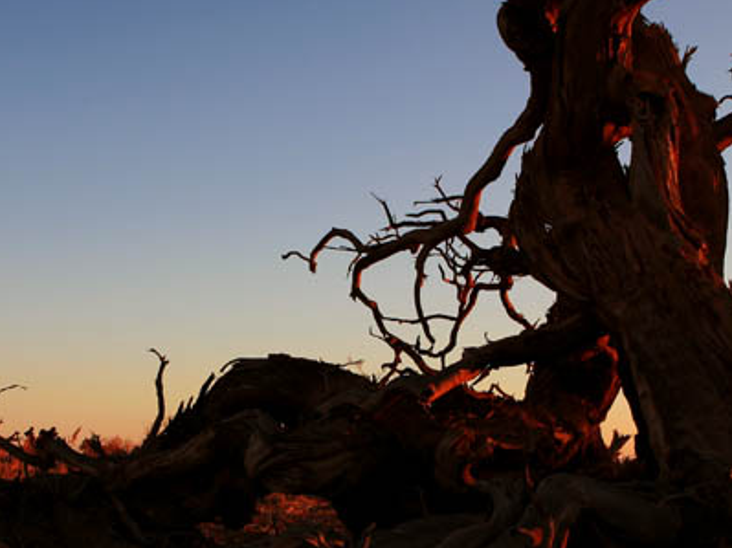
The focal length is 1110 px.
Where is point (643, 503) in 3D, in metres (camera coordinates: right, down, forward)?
(1.82, 1.52, 7.36)

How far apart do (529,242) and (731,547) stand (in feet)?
9.18

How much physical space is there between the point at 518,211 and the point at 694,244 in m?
1.41

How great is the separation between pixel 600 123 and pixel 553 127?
1.14ft

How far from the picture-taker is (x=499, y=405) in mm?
8642

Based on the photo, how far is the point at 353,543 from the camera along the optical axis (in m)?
7.64

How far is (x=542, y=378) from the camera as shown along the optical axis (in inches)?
365

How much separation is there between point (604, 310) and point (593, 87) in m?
1.66

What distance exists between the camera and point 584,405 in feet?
30.2

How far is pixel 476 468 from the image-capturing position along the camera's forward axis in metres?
8.32

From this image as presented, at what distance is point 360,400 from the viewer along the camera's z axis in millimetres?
8022

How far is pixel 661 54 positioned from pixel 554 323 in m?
2.30

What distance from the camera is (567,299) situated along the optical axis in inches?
370

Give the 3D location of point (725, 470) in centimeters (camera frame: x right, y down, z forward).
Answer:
(234, 129, 736)

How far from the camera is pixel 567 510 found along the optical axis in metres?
7.02

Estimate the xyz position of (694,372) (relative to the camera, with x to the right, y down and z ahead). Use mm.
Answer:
(2248, 693, 7782)

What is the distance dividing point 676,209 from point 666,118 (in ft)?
2.45

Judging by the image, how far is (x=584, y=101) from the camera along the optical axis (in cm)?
846
